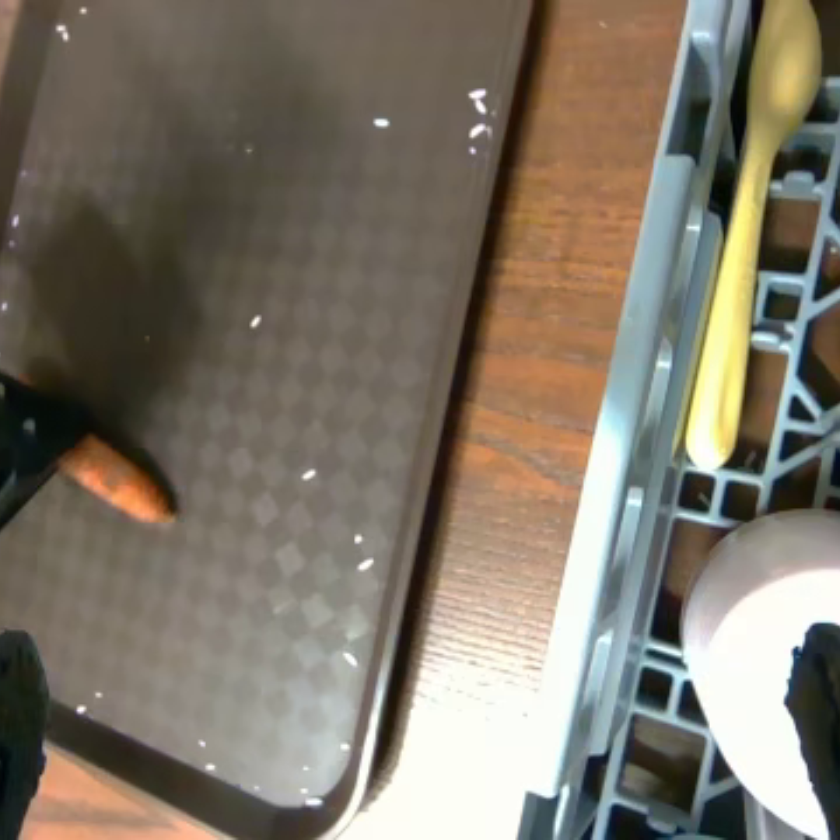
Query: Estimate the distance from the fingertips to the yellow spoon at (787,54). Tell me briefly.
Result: Distance is 230 millimetres.
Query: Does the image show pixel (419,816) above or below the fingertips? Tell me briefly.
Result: Pixel (419,816) appears below the fingertips in the image.
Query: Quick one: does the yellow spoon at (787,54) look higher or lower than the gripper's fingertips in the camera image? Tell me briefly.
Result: In the camera image, the yellow spoon at (787,54) appears higher than the gripper's fingertips.
